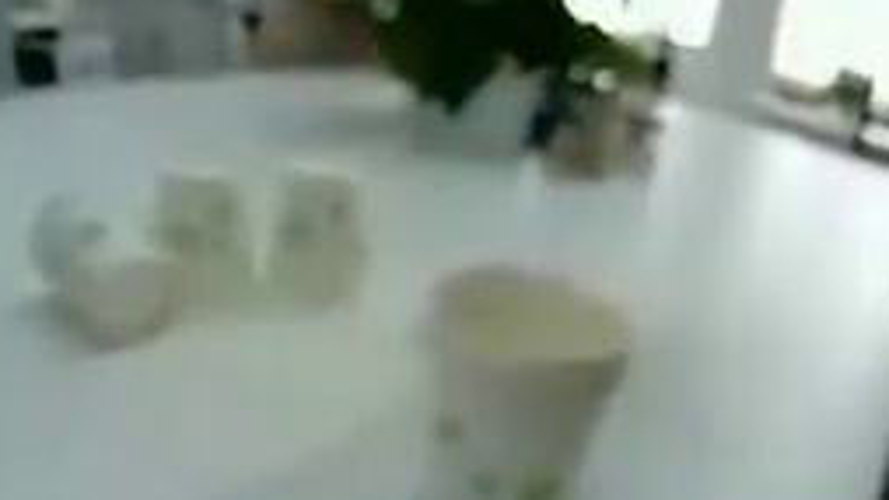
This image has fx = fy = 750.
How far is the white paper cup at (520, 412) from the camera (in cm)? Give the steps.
True size ≈ 5.5 cm
Edge pixels: (439, 412), (603, 412)
Size in pixels = 603 - 439 = 164 px
Depth = focal length · true size / size in pixels = 750 · 5.5 / 164 = 25.2 cm
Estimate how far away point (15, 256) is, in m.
0.465
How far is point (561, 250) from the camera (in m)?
0.620
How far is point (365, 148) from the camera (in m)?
0.881
